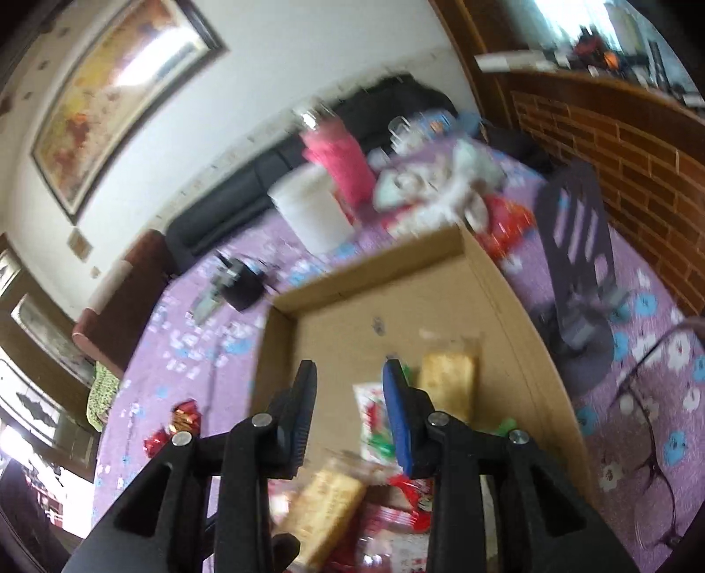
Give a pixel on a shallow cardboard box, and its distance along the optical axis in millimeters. [370, 269], 249 mm
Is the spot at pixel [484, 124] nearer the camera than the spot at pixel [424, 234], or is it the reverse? The spot at pixel [424, 234]
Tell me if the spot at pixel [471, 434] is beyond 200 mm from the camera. No
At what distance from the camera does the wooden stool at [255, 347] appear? Not in the image
